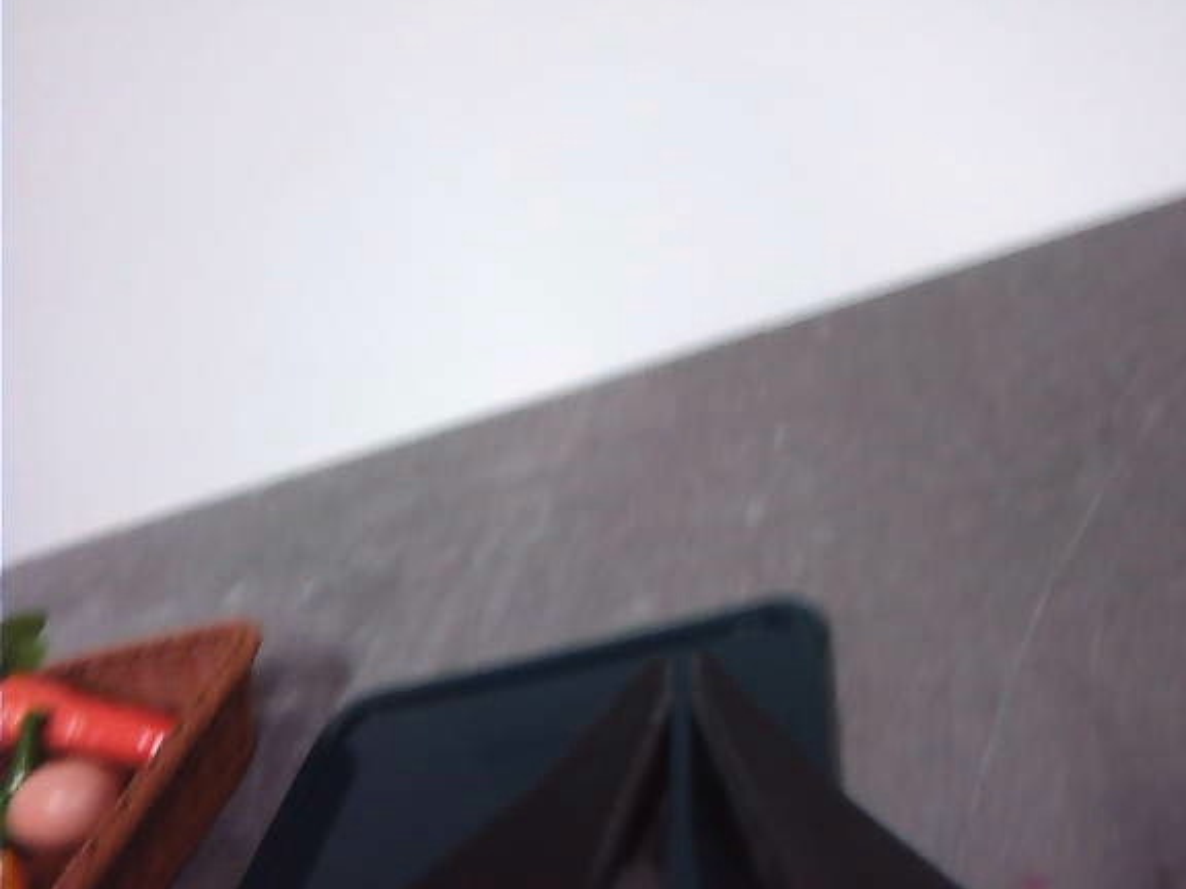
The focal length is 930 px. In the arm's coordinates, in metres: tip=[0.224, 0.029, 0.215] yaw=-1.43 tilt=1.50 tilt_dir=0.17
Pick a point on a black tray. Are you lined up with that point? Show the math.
Black tray: pixel (474, 760)
Spot straight below the gripper: below the picture
Error right in the picture ≈ -0.179 m
Error up in the picture ≈ 0.228 m
Picture right, in the arm's axes = (cos(yaw), sin(yaw)) = (cos(-1.43), sin(-1.43)) = (0.140, -0.990)
Picture up, in the arm's axes = (-sin(yaw), cos(yaw)) = (0.990, 0.140)
Move = error right * picture right + error up * picture up = -0.179 * (0.140, -0.990) + 0.228 * (0.990, 0.140) = (0.201, 0.209) m
Target = tip + move = (0.224, 0.029) + (0.201, 0.209) = (0.425, 0.238) m
Length of the move = sqrt(0.201^2 + 0.209^2) = 0.290 m
Lined up (within 0.02 m)? 0.290 >= 0.02, so no
